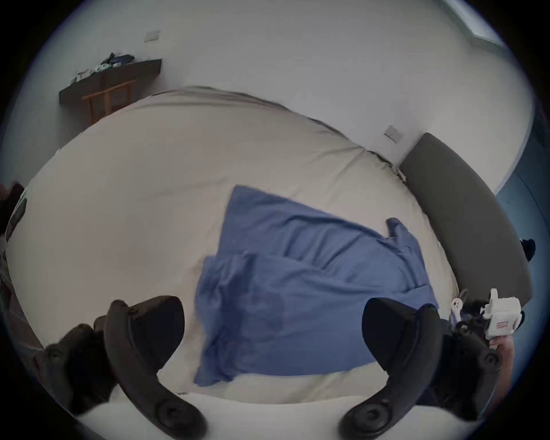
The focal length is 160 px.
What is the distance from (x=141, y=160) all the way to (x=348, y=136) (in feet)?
4.389

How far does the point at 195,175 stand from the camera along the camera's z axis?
1.080ft

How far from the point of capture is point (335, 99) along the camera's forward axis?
0.909 metres

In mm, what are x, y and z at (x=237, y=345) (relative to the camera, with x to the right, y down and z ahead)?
(-50, 165, 171)

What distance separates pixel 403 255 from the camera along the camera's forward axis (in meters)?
0.428

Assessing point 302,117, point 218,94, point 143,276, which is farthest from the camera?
point 302,117

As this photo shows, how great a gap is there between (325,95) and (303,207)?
3.413 ft

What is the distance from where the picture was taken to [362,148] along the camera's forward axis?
1.164 m

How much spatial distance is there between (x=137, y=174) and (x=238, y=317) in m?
0.360

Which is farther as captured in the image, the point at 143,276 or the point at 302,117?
the point at 302,117

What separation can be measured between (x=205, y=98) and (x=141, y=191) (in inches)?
31.91

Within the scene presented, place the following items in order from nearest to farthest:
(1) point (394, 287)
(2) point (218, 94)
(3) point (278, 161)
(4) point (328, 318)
1. (4) point (328, 318)
2. (1) point (394, 287)
3. (3) point (278, 161)
4. (2) point (218, 94)

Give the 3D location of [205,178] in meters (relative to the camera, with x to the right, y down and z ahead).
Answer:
(-0.154, -0.093, 0.335)

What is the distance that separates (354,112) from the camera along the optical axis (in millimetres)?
951

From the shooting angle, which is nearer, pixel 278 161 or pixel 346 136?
pixel 278 161

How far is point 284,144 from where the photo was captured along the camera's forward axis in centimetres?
59.0

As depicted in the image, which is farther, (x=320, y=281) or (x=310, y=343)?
(x=320, y=281)

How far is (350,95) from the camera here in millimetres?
864

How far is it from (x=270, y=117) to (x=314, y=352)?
39.11 inches

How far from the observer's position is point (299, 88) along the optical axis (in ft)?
2.905

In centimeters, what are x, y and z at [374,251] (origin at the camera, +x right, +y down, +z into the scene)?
(27.2, 8.4, 38.8)

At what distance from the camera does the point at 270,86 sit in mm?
892

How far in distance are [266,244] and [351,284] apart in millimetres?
191
